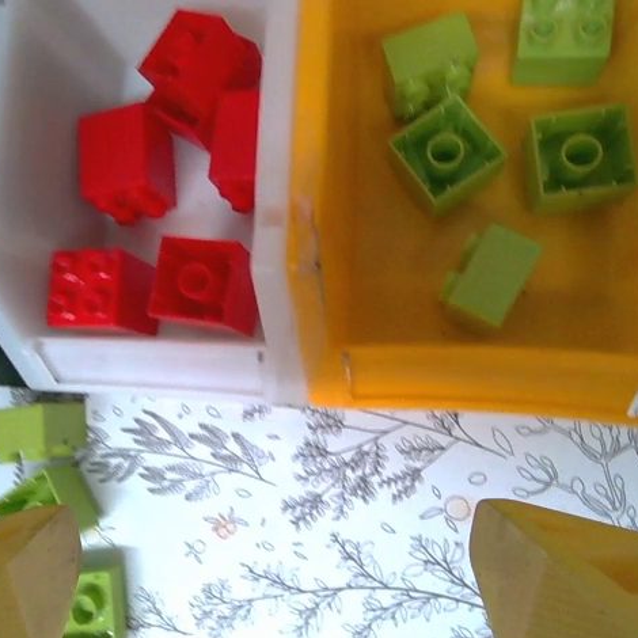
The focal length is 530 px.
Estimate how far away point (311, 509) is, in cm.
21.8
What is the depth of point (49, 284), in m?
0.217
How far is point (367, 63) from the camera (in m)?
0.230
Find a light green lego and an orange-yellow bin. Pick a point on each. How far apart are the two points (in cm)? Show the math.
Light green lego: at (432, 57), depth ~ 19.5 cm
Orange-yellow bin: at (600, 331), depth ~ 19.6 cm
Gap across the image ~ 12.0 cm
Depth gap = 19.6 - 19.5 = 0.1 cm
Straight-line distance = sqrt(gap across the image**2 + depth gap**2) = sqrt(12.0**2 + 0.1**2) = 12.0 cm
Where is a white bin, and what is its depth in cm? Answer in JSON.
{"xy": [61, 60], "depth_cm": 22.3}
